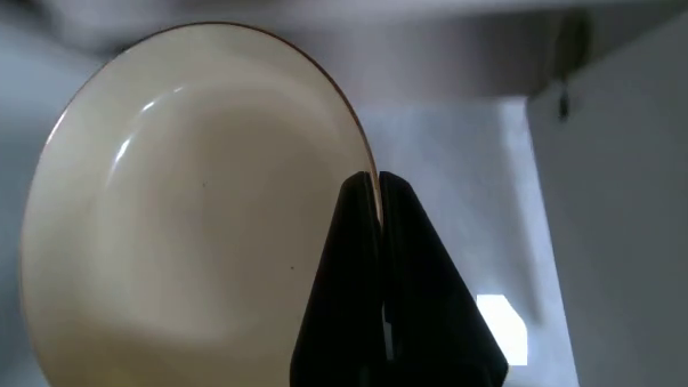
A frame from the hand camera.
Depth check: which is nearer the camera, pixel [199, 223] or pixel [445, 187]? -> Pixel [199, 223].
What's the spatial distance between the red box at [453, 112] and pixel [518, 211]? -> I don't see the red box anywhere in the frame.
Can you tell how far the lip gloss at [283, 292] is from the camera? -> I'd need a view that shows the lip gloss, and this one doesn't.
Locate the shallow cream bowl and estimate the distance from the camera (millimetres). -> [189, 206], 165 millimeters
